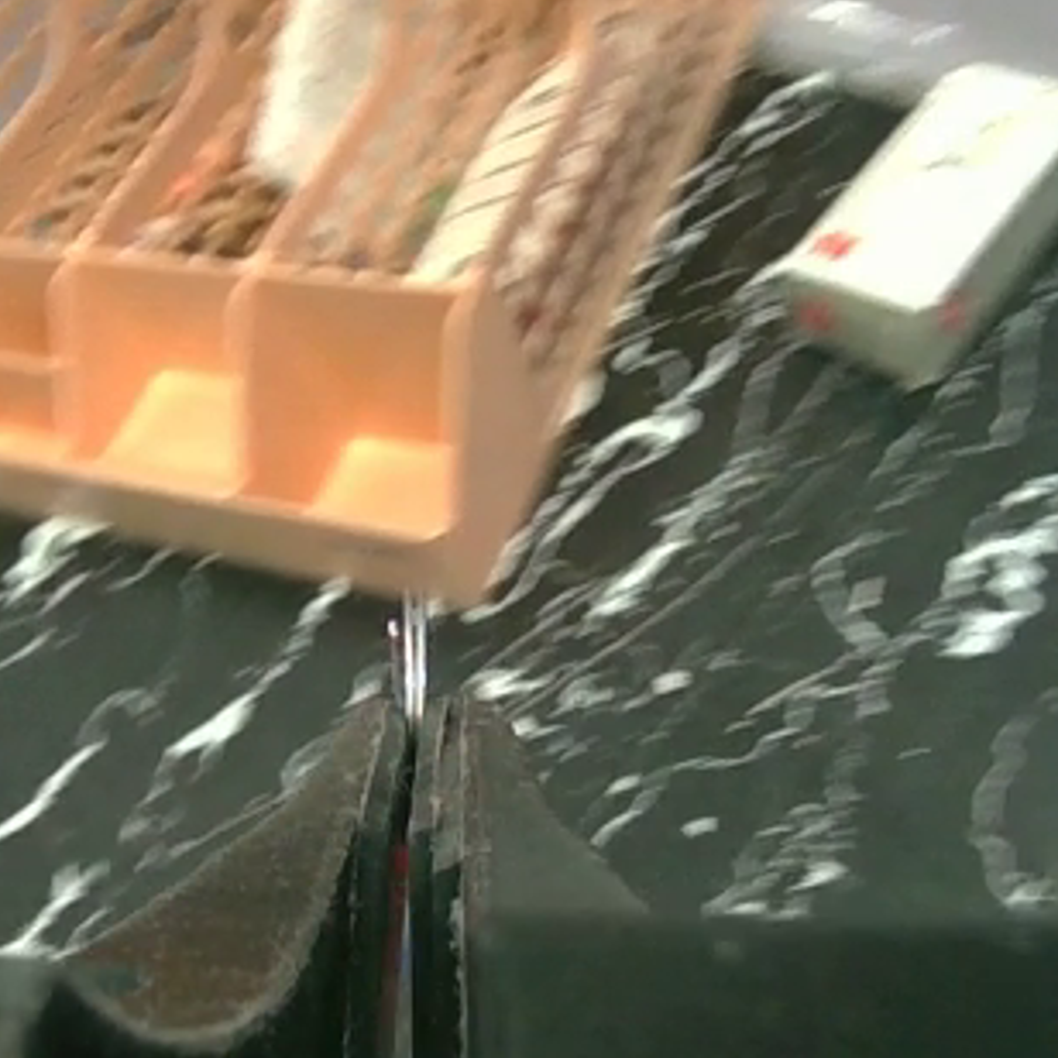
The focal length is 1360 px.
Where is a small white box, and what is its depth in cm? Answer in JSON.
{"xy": [898, 279], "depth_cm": 43.5}
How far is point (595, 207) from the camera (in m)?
0.483
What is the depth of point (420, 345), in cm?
44.2
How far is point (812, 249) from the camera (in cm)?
45.3
